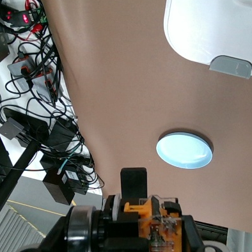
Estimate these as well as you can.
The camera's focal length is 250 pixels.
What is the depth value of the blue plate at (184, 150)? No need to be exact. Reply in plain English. Looks like 81 cm.
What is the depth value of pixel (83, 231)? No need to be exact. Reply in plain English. Looks like 13 cm.
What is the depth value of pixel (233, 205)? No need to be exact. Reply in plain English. Looks like 99 cm.
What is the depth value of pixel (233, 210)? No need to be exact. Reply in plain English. Looks like 102 cm.
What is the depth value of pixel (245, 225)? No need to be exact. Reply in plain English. Looks like 109 cm.
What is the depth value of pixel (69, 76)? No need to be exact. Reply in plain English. Looks like 73 cm.
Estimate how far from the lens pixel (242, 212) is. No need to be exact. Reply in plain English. That's 102 cm.
